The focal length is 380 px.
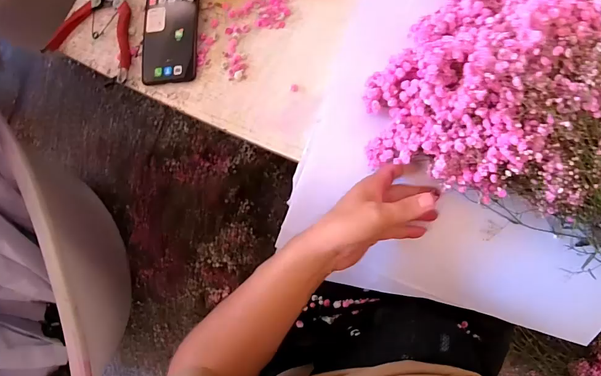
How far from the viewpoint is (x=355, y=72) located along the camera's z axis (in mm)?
459

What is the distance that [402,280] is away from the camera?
49.7 cm

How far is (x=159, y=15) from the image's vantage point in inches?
17.04

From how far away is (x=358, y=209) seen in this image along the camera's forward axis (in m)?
0.36

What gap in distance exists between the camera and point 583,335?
509 mm

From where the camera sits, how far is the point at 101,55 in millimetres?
454

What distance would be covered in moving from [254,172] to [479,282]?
0.67 m

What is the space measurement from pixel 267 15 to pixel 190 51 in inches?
4.29

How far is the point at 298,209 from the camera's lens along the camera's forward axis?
0.47 meters

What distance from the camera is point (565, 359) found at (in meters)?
1.00

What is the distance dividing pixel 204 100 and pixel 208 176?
593 mm

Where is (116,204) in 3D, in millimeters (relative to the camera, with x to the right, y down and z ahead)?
(-562, 61, 1044)

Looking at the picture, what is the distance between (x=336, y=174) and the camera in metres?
0.45

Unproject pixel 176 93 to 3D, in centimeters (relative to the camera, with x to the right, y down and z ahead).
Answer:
(-16.2, -11.0, 45.2)

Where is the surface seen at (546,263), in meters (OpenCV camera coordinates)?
(0.333, 0.117, 0.443)
